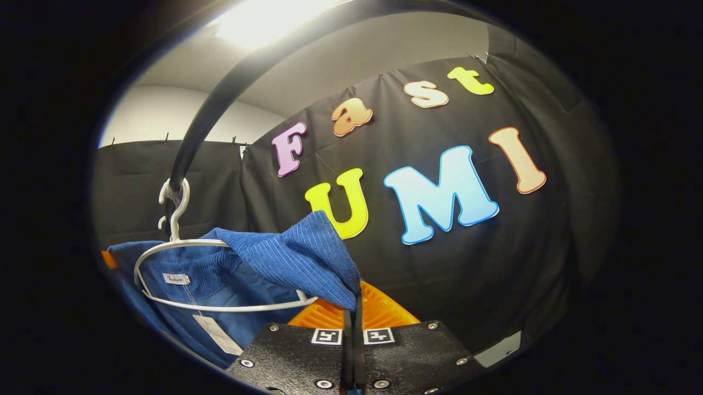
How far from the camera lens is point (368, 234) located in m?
0.694

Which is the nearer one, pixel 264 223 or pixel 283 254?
pixel 283 254

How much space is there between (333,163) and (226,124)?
5.477ft

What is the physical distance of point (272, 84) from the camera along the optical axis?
5.274 ft

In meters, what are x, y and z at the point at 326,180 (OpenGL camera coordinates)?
(-0.130, 0.117, -0.847)

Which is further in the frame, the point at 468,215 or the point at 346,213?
the point at 346,213

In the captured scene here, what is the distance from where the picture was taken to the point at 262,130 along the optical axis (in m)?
1.872

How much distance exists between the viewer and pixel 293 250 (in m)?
0.116

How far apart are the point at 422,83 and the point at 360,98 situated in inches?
13.42

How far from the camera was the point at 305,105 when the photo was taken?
2299mm

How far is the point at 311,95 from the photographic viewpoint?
6.870ft

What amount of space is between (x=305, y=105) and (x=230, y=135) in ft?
4.549

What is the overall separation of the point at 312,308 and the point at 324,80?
8.767 feet

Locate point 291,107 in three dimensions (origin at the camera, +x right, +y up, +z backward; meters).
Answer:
(-0.953, 1.677, -2.235)

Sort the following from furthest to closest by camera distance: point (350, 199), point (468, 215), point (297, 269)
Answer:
point (350, 199) > point (468, 215) > point (297, 269)

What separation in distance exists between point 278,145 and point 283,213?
51.7cm

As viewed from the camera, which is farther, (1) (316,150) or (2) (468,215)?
(1) (316,150)

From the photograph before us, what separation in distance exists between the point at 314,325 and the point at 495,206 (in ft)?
2.092

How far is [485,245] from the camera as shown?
1.495ft

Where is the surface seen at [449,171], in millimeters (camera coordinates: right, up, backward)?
(341, 121, -540)

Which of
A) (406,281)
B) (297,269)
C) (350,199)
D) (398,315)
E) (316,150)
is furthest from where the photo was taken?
(316,150)

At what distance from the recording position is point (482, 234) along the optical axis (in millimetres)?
466

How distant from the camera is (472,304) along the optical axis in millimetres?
430
